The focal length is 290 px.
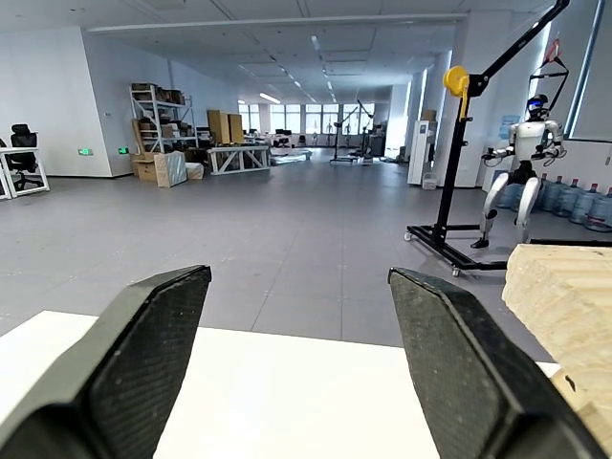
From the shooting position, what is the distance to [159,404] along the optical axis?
0.071 meters

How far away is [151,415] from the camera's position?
0.227 feet

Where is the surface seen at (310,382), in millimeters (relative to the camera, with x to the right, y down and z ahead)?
(5, 153, 337)

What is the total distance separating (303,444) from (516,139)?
9.187 ft

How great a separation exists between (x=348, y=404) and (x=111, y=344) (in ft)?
0.994

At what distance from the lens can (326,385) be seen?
13.15 inches

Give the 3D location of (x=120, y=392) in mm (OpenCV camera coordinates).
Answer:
(-39, 30, 62)

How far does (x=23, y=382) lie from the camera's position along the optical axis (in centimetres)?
32.7

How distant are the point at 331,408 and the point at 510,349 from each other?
0.289m

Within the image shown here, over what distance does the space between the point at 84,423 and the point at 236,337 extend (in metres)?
0.367

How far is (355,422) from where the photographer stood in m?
0.294

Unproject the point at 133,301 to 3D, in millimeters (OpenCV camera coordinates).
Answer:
(-40, 12, 67)

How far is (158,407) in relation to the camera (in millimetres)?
71

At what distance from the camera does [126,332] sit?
0.062 metres

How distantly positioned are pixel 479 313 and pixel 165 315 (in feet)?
0.244

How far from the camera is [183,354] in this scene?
8.2 cm

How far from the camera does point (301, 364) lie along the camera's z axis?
0.362 m
